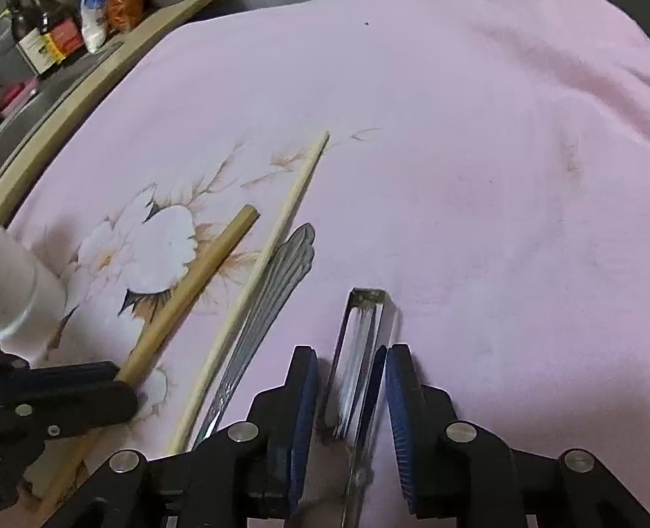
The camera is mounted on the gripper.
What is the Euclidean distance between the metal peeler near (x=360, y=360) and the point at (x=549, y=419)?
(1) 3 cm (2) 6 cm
(2) 6 cm
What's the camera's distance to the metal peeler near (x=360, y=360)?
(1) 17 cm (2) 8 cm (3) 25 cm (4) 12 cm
(4) 12 cm
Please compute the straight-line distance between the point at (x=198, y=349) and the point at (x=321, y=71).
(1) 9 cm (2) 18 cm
(2) 18 cm
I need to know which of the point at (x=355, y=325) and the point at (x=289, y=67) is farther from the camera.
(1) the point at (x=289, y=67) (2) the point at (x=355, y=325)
(1) the point at (x=289, y=67)
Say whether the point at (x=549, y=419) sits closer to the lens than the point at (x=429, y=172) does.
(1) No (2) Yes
(2) Yes
